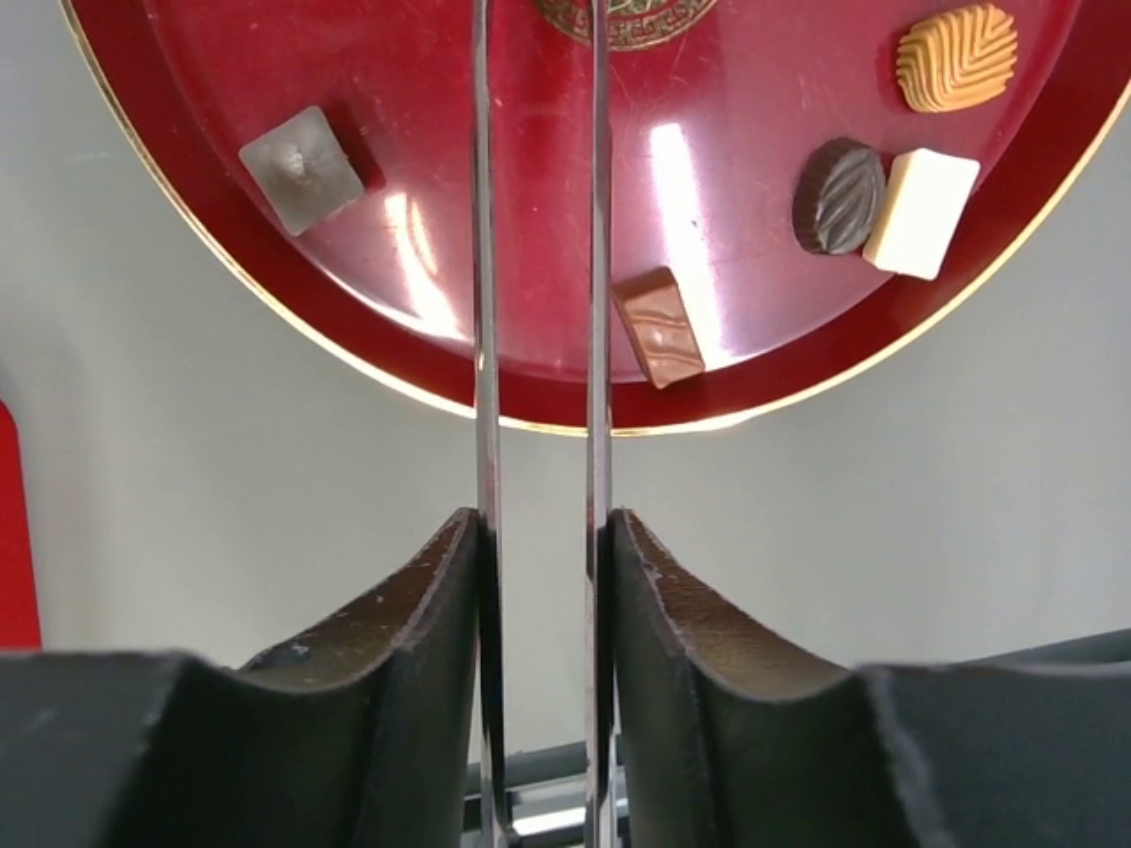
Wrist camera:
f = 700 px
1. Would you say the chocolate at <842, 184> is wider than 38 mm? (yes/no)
No.
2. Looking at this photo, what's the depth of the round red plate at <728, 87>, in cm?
Around 21.2 cm.
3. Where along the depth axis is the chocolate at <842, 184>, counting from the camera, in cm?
Around 21.0 cm.
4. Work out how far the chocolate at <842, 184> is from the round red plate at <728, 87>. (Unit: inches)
Around 1.8 in.
